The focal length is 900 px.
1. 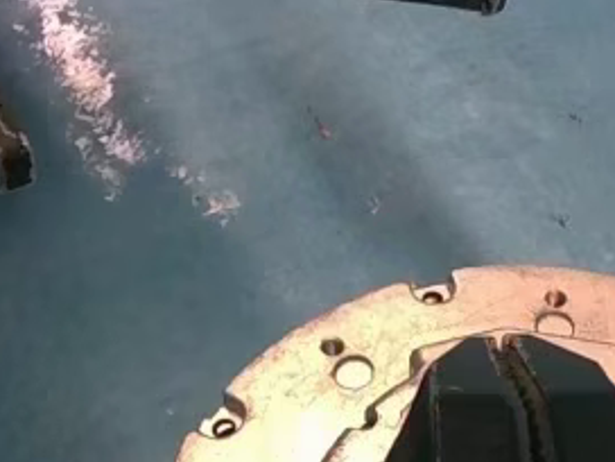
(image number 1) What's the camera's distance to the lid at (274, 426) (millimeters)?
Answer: About 110 millimetres from the camera.
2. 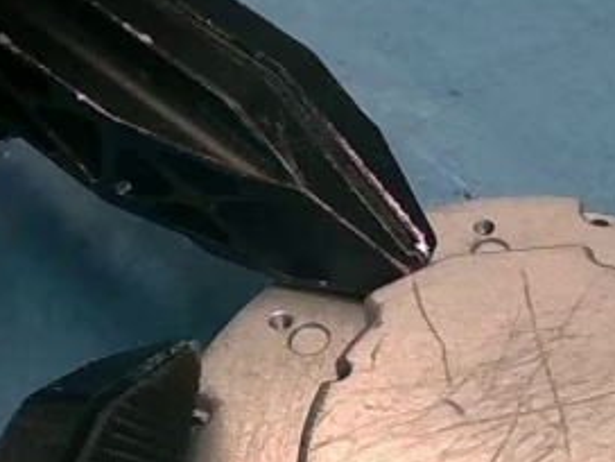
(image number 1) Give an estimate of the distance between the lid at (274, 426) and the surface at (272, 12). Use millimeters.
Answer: That's roughly 149 millimetres.
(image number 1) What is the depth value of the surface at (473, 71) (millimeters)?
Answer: It's 217 millimetres away.
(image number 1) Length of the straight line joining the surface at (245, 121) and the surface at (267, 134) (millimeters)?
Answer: The distance is about 7 millimetres.
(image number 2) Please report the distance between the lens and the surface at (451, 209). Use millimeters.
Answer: Close to 117 millimetres.
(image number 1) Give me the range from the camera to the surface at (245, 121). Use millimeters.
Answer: Looks like 210 millimetres.
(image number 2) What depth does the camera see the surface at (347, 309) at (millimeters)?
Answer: Looks like 107 millimetres.
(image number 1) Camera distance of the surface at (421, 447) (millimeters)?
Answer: I'd say 76 millimetres.
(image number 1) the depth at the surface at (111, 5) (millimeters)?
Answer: It's about 242 millimetres away.
